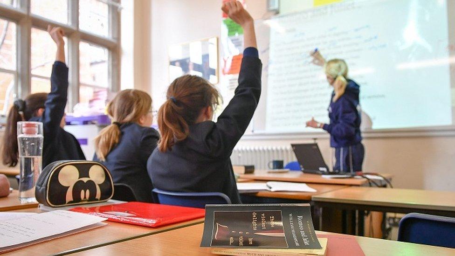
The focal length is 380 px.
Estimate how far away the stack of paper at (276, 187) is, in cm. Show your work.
Opposite edges: (237, 188), (315, 189)
True size: about 37.6 cm
Apparent size = sqrt((315 - 237)^2 + (189 - 188)^2) = 78 px
Distance = focal length * true size / apparent size = 380 * 37.6 / 78 = 183.2 cm
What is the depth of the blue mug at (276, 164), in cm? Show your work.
Opposite edges: (267, 164), (284, 164)
True size: about 13.1 cm
Apparent size = 284 - 267 = 17 px
Distance = focal length * true size / apparent size = 380 * 13.1 / 17 = 292.8 cm
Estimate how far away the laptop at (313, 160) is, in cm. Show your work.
Opposite edges: (290, 144), (330, 172)
True size: about 33.9 cm
Apparent size = sqrt((330 - 290)^2 + (172 - 144)^2) = 49 px
Distance = focal length * true size / apparent size = 380 * 33.9 / 49 = 262.9 cm
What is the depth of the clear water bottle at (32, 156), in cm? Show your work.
Opposite edges: (30, 121), (30, 202)
True size: about 27.3 cm
Apparent size = 202 - 121 = 81 px
Distance = focal length * true size / apparent size = 380 * 27.3 / 81 = 128.1 cm
